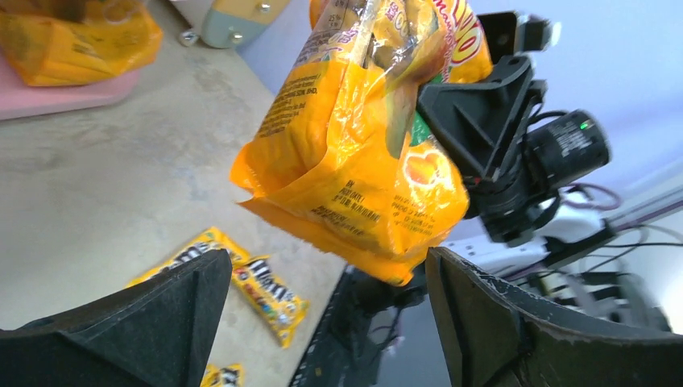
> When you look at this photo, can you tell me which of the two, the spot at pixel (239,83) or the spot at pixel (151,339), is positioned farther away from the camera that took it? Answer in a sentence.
Measured from the camera, the farther of the spot at pixel (239,83) and the spot at pixel (151,339) is the spot at pixel (239,83).
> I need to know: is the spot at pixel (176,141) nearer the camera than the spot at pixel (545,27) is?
no
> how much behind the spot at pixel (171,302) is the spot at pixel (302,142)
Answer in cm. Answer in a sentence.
Behind the spot at pixel (171,302), at a greater camera distance, sits the spot at pixel (302,142), by 3.3 cm.
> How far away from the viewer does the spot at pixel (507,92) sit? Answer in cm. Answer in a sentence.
Judging by eye, the spot at pixel (507,92) is 24.4 cm from the camera.
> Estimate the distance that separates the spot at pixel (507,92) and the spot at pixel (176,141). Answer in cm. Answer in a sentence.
The estimated distance from the spot at pixel (176,141) to the spot at pixel (507,92) is 42.3 cm.
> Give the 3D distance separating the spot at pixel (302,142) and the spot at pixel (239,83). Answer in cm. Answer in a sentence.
From the spot at pixel (302,142) to the spot at pixel (239,83) it is 61.1 cm.
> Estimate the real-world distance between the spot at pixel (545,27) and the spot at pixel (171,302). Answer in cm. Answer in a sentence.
In the real scene, the spot at pixel (545,27) and the spot at pixel (171,302) are separated by 32.0 cm, point to point.
